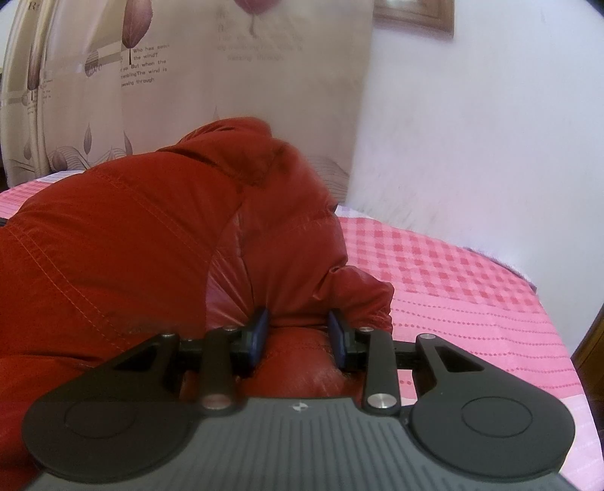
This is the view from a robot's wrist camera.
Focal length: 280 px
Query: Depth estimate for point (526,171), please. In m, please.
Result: 0.33 metres.
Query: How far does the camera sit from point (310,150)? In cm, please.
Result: 41 centimetres.
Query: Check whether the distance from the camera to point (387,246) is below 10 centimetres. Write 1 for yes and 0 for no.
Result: 0
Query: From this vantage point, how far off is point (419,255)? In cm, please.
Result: 35 centimetres.
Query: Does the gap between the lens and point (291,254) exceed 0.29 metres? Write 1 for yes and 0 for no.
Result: 0
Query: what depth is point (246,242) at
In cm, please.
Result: 14 centimetres.
